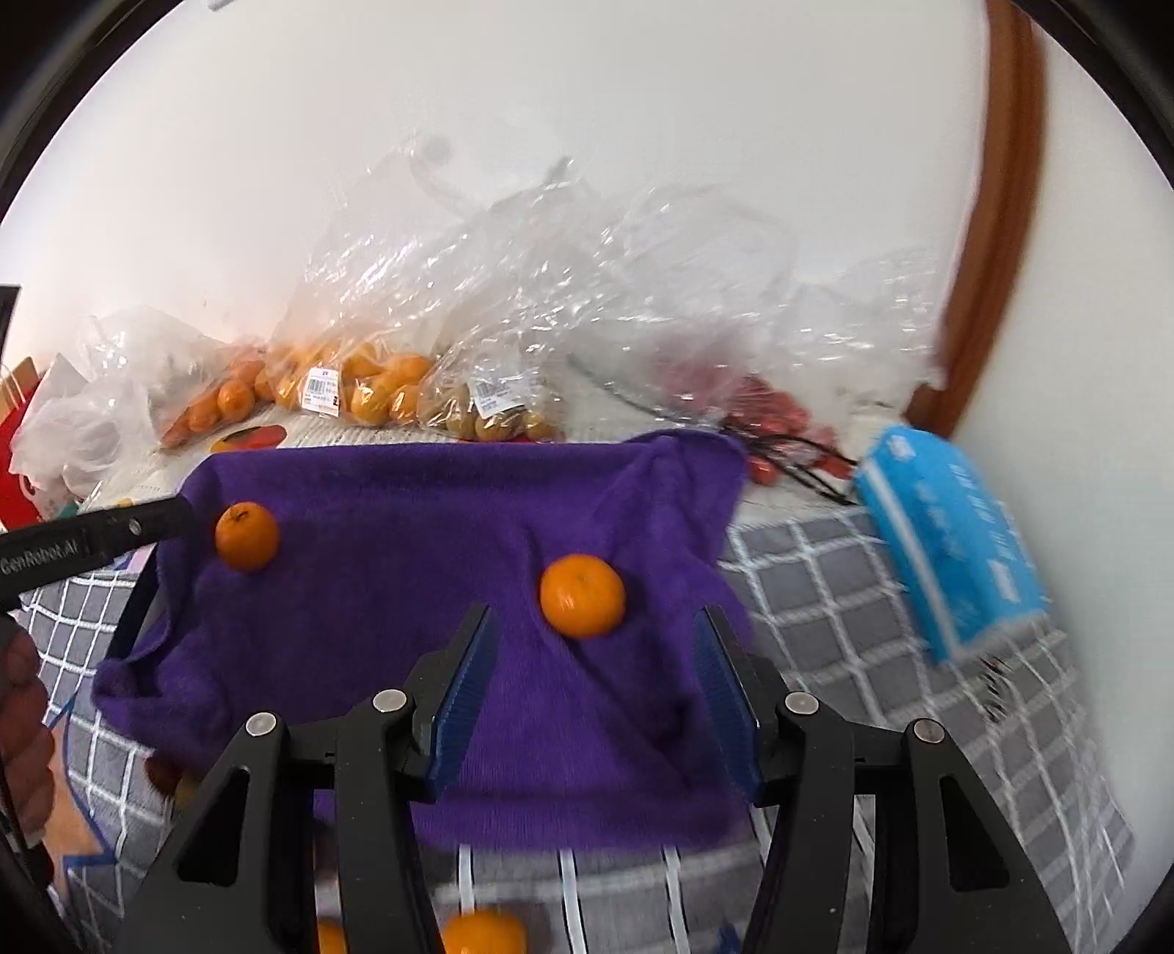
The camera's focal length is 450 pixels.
**Would a robot be mistaken if it reported that the orange at x=580, y=591 appears left of the blue tissue pack in the camera image?**
no

**Compared with the spot now at the image centre, does the blue tissue pack slip out of the picture earlier or later when the camera turns left?**
earlier

**If you were moving the checked grey cloth at x=821, y=594 instead, would you move it right or left, as the camera sees it, to put it dead centre?**
left

